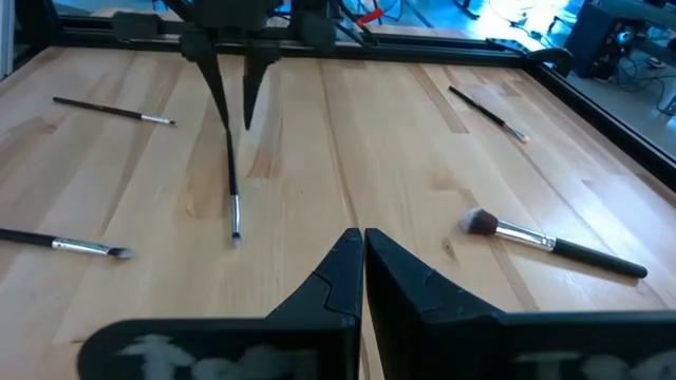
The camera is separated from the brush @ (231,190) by 29.3 cm.
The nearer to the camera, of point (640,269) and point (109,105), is point (640,269).
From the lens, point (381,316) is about 8.3 cm away.
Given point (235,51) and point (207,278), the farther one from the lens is point (235,51).
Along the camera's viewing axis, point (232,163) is 32.1 cm out.
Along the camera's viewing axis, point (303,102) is 42.1 cm out.
